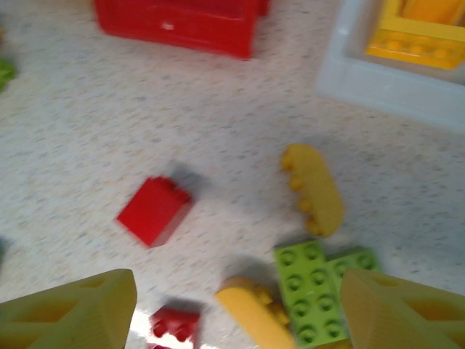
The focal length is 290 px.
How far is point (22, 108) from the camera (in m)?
0.246
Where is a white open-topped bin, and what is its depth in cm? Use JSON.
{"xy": [423, 94], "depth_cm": 17.1}
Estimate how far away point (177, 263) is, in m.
0.213
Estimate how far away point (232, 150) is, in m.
0.220
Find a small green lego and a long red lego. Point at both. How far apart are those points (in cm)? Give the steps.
Small green lego: pixel (310, 299), depth ≈ 18.1 cm
Long red lego: pixel (160, 205), depth ≈ 18.8 cm
Difference across the image ≈ 11.4 cm
Depth difference = 18.8 - 18.1 = 0.7 cm
Distance = sqrt(difference across the image^2 + depth difference^2) = sqrt(11.4^2 + 0.7^2) = 11.4 cm
